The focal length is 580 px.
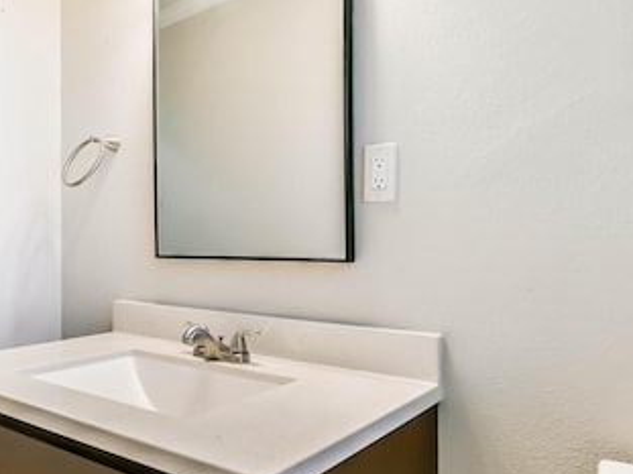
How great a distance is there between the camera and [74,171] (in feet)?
5.14

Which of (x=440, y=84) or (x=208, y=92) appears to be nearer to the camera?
(x=440, y=84)

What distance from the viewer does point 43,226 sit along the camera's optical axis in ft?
5.07

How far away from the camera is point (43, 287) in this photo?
154 centimetres

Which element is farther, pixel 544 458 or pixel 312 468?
pixel 544 458

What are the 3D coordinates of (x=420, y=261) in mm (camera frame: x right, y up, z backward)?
(176, -43, -1058)

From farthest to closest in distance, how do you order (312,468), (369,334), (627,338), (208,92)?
(208,92), (369,334), (627,338), (312,468)

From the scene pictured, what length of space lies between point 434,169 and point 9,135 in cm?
111

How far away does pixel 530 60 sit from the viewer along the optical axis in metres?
0.97

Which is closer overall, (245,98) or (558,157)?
(558,157)

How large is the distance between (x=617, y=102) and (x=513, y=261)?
27cm

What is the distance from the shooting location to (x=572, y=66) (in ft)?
3.06

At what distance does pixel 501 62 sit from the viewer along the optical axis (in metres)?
0.99

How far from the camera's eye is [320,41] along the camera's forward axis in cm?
113

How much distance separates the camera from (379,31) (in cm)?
109

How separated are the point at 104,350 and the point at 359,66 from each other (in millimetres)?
782

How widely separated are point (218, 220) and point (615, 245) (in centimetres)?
74

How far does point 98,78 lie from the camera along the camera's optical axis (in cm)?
150

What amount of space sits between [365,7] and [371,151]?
27cm

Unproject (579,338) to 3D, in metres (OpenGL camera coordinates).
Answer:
(0.39, -0.15, -0.93)

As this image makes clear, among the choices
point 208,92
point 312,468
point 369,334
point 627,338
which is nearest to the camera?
point 312,468

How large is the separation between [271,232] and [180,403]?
39cm

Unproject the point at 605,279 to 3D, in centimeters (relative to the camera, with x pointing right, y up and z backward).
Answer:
(41, -6, -91)
